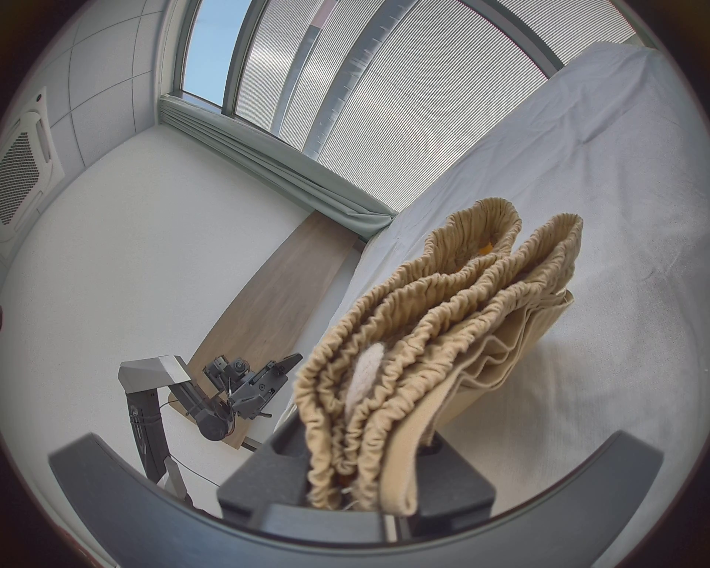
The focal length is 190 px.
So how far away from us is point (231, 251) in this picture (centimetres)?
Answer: 100.3
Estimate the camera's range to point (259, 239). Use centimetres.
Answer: 111.4
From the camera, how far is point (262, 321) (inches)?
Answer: 35.9
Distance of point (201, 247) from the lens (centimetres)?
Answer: 92.5
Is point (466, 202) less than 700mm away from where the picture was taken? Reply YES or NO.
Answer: YES
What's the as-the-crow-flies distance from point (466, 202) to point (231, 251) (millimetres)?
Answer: 1171
